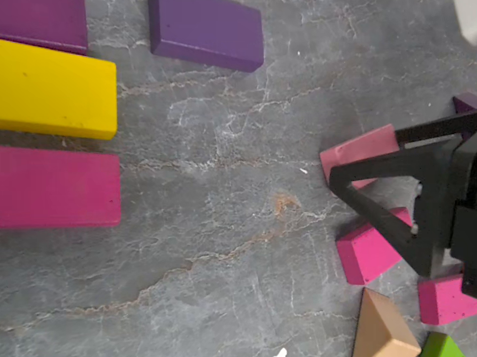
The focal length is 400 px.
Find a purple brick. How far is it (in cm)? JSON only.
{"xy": [205, 26], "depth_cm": 20.2}
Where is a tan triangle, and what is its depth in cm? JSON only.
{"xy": [382, 342], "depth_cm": 23.8}
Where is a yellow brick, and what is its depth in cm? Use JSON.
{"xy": [30, 83], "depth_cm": 15.7}
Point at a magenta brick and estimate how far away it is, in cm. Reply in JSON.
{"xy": [32, 185], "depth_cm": 15.5}
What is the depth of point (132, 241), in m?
0.187
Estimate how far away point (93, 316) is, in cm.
17.5
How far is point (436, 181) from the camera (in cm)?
18.2
